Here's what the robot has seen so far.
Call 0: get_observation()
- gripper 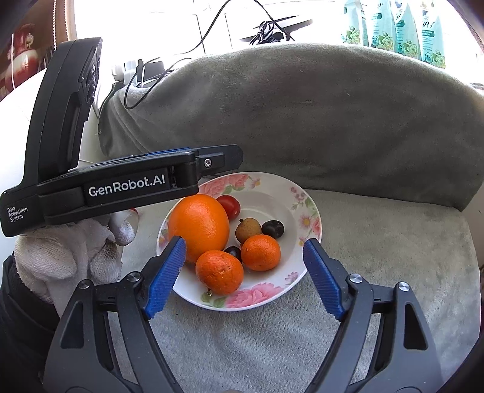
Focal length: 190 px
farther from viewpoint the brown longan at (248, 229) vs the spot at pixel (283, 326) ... the brown longan at (248, 229)
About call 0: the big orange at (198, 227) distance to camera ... 6.3 in
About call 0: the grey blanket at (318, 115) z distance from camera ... 7.3 in
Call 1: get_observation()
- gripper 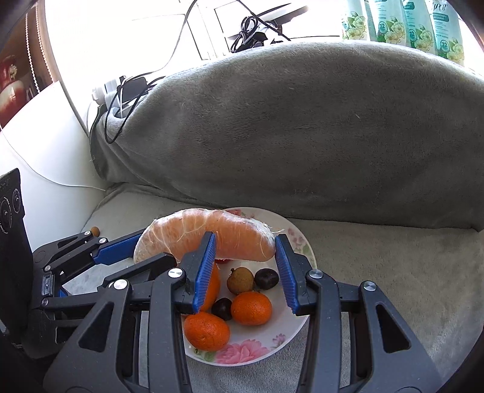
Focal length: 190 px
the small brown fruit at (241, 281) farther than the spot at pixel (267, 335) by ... 1.6 in
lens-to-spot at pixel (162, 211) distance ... 12.5 in
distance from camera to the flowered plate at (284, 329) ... 4.7 in
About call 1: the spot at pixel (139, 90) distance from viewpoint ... 11.2 in
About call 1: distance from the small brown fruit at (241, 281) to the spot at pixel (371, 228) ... 6.4 in
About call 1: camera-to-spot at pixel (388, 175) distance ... 5.3 in
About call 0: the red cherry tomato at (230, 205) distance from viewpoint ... 8.6 in
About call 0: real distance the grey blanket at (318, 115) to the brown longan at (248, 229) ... 5.8 in
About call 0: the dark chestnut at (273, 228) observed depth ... 7.5 in
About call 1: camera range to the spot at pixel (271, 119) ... 5.8 in
